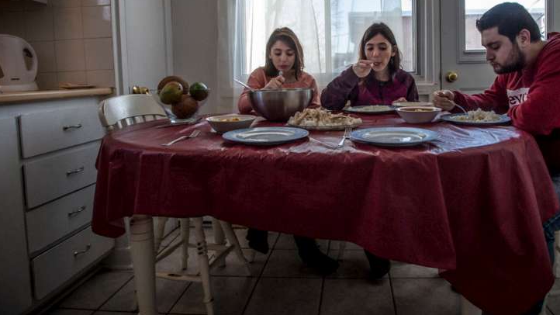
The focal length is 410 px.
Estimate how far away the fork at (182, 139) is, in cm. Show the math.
Edges: (166, 146), (200, 130)
Actual span across the view ≈ 11.1 cm
Span in the image = √((200 − 166)² + (146 − 130)²) = 38 px
Distance from the camera = focal length × actual span ÷ span in the image = 410 × 11.1 ÷ 38 = 119.8 cm
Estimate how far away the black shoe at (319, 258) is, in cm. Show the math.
Edges: (294, 236), (333, 272)
Actual span across the view ≈ 26.6 cm
Span in the image = √((333 − 294)² + (272 − 236)²) = 53 px
Distance from the camera = focal length × actual span ÷ span in the image = 410 × 26.6 ÷ 53 = 205.8 cm
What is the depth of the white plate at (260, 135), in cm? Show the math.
Edges: (221, 136), (308, 136)
Actual span across the view ≈ 25.2 cm
Span in the image = 308 − 221 = 87 px
Distance from the camera = focal length × actual span ÷ span in the image = 410 × 25.2 ÷ 87 = 118.8 cm
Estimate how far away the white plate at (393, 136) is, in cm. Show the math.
Edges: (349, 136), (437, 136)
Actual span across the view ≈ 24.1 cm
Span in the image = 437 − 349 = 88 px
Distance from the camera = focal length × actual span ÷ span in the image = 410 × 24.1 ÷ 88 = 112.3 cm
